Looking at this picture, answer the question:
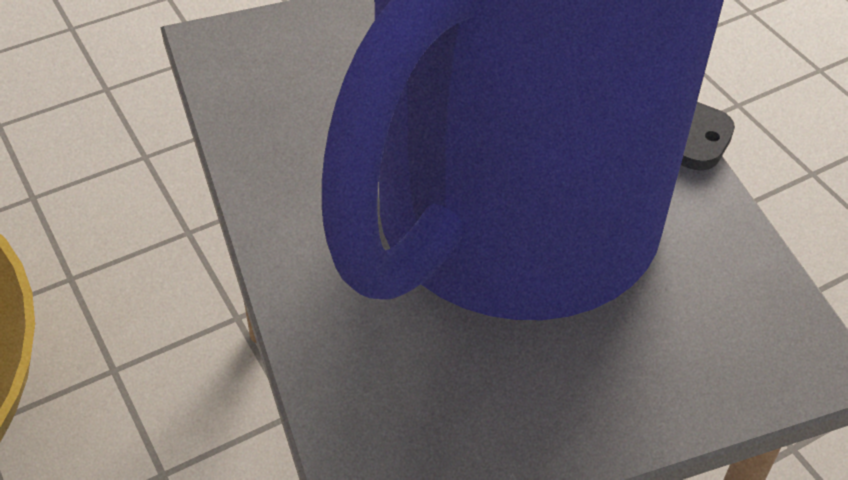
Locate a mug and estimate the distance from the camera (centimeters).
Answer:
(512, 148), 22.1 centimeters

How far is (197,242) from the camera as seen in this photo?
1.489 ft

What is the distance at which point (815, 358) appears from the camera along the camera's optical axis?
0.257 metres

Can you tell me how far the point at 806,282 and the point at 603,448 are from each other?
0.070 metres

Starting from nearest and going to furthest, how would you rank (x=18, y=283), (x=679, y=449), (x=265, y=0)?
(x=679, y=449) → (x=18, y=283) → (x=265, y=0)

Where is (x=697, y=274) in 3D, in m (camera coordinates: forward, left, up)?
(0.272, -0.065, -0.008)

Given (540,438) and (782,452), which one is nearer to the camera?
(540,438)

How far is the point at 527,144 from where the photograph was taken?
0.220m

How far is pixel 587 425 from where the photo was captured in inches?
9.64

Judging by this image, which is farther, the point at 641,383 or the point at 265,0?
the point at 265,0

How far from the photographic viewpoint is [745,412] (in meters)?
0.247

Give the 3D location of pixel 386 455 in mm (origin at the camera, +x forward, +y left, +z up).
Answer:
(239, 8, -45)

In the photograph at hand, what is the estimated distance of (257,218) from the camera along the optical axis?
0.925 feet

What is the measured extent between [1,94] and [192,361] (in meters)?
0.177

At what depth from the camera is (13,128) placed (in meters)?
0.495

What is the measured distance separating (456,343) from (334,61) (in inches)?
4.02

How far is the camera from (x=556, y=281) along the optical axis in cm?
25.2

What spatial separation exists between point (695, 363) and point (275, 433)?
0.186 meters
